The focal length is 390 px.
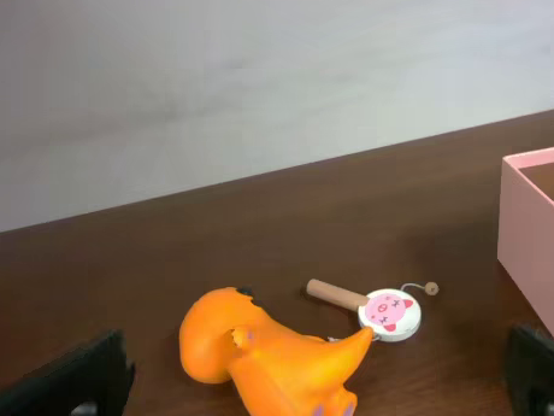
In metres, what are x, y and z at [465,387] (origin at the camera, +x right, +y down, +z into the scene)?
(0.126, 0.120, 0.247)

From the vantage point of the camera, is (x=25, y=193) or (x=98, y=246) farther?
(x=25, y=193)

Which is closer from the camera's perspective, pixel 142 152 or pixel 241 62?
pixel 241 62

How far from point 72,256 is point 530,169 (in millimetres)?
542

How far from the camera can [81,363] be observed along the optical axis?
0.08 metres

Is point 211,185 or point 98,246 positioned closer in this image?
point 98,246

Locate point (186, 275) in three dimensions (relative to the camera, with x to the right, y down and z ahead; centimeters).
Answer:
(-9.8, 7.4, 44.4)

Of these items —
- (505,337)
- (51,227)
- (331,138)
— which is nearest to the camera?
(505,337)

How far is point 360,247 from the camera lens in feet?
1.33

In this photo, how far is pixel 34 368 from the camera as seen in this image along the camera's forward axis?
0.38m

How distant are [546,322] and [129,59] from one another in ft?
1.88

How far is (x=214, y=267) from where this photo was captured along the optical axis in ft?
1.46

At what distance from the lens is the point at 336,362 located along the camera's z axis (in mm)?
227

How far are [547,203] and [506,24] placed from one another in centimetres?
42.3

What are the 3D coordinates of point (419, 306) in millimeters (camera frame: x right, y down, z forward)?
(120, 83, 316)

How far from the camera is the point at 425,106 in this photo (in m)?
0.58

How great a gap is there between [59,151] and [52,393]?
2.051ft

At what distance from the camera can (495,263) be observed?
33.5 cm

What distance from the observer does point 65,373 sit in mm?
77

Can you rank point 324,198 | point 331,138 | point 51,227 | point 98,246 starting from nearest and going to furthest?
point 324,198 → point 98,246 → point 331,138 → point 51,227

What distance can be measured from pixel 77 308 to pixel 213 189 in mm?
256

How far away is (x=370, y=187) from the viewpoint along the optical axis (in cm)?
51.3

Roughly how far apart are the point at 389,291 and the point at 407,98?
0.36m
